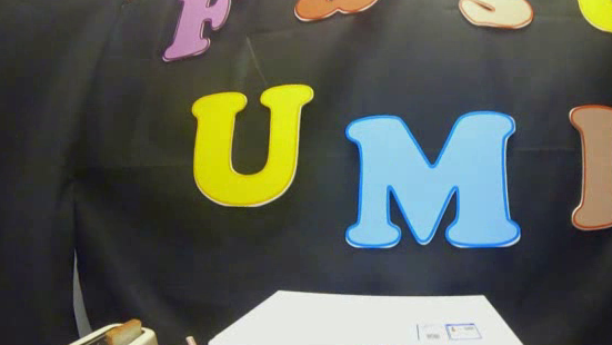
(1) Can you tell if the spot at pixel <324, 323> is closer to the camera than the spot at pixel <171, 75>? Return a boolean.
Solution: true
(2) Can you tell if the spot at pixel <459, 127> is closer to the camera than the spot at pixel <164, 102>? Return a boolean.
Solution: true
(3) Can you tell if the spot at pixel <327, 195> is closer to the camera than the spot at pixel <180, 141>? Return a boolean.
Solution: true
